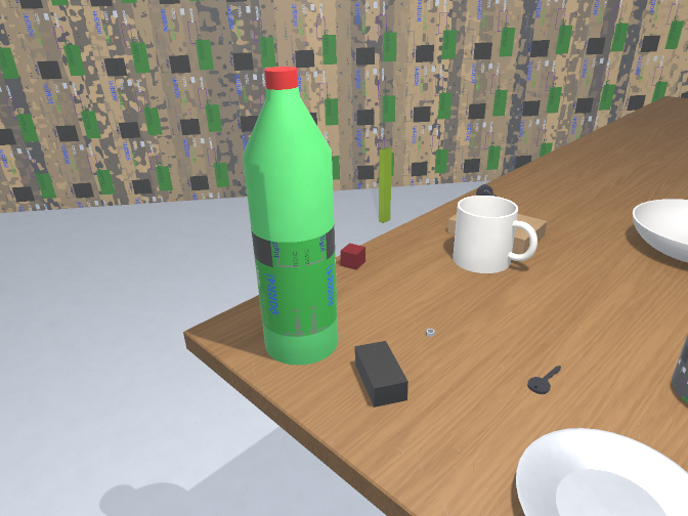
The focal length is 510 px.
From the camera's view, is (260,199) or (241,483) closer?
(260,199)

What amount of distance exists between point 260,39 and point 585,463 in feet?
8.728

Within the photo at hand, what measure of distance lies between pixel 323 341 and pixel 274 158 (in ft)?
0.712

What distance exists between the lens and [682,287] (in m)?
0.706

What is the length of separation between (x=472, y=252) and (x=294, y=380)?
13.13 inches

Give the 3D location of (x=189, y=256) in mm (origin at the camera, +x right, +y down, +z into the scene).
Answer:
(-722, -7, 2398)

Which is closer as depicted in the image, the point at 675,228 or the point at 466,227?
the point at 466,227

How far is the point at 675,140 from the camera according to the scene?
1.319 metres

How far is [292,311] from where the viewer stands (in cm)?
54.5

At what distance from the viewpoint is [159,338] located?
6.045ft

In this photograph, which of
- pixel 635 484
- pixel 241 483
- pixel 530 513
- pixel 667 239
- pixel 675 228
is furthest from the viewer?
pixel 241 483

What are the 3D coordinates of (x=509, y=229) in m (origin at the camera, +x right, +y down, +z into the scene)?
(0.233, -0.040, 0.726)

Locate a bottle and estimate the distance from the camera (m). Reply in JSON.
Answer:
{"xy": [292, 224], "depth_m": 0.498}

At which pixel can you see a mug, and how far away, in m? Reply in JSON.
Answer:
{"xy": [488, 234], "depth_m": 0.721}

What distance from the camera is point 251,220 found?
1.717 feet

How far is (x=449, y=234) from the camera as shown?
34.11 inches

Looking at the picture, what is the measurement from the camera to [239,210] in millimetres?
2876

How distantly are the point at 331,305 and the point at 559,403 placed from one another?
0.254 metres

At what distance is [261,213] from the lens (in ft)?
1.643
